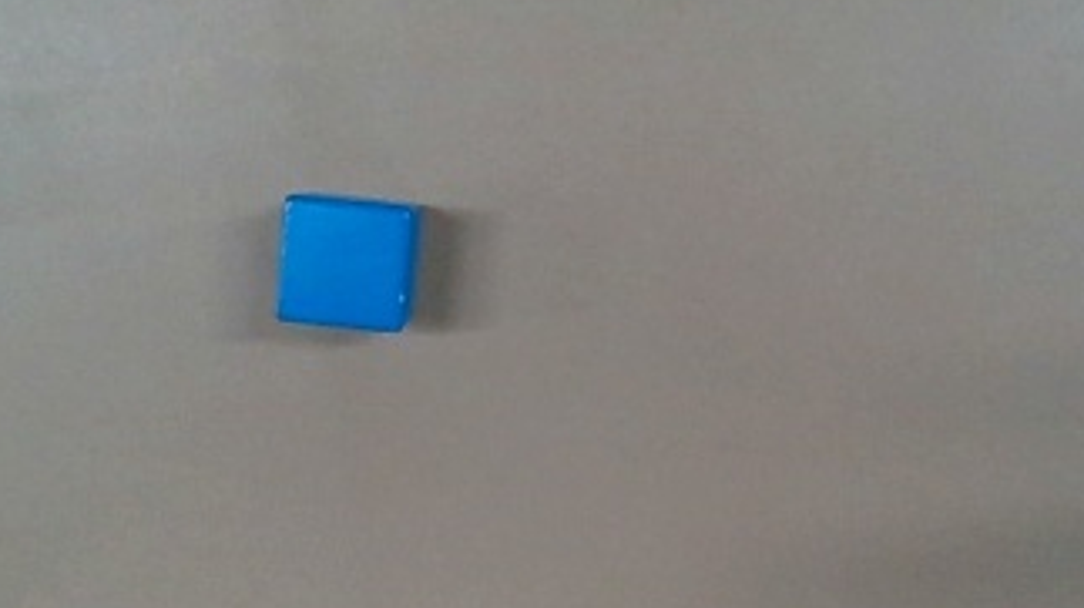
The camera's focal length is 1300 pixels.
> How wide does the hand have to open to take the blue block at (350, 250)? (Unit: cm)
5.3 cm
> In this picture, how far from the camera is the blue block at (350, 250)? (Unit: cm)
51.0 cm
